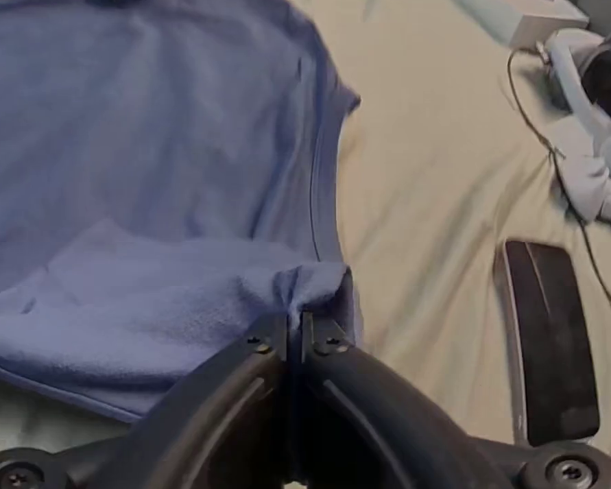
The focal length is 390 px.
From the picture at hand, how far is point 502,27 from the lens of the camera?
472 millimetres

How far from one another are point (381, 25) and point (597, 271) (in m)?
0.378

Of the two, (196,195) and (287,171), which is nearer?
(196,195)

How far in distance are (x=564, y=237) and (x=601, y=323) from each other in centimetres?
8.5

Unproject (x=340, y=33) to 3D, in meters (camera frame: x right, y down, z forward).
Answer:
(0.043, -0.240, 0.403)

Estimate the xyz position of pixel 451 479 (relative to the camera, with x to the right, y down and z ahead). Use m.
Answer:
(0.023, 0.039, 0.054)

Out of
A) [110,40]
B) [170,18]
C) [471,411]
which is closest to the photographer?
[471,411]

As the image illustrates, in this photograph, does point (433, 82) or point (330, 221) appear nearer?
point (330, 221)

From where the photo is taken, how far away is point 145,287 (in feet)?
0.683

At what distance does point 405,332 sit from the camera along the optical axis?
0.783 ft

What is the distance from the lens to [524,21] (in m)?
0.448

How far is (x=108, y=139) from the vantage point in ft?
0.873

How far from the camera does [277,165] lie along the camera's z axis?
28.7 centimetres

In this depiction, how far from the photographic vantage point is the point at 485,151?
342mm

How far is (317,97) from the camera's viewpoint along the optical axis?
33.4 cm

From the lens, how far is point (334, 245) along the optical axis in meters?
0.260

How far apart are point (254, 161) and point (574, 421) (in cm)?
30.5

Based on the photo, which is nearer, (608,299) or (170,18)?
(608,299)

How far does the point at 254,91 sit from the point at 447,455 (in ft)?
1.060

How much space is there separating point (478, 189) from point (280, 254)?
18.5 centimetres

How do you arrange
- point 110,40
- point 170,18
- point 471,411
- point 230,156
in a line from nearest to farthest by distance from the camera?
point 471,411
point 230,156
point 110,40
point 170,18

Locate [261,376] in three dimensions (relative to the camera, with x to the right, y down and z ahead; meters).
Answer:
(-0.009, 0.030, 0.085)

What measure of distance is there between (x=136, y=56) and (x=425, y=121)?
0.945ft
